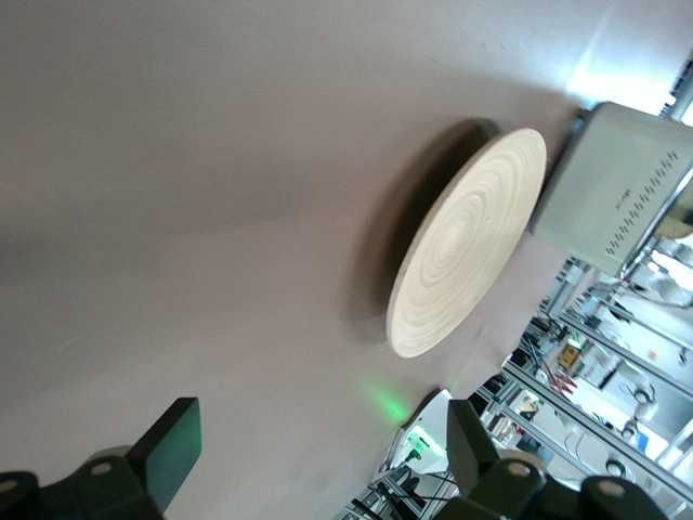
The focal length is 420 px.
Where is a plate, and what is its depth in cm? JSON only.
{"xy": [470, 232], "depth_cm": 53.0}
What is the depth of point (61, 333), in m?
0.220
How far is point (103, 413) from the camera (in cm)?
27.0
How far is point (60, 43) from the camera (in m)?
0.160
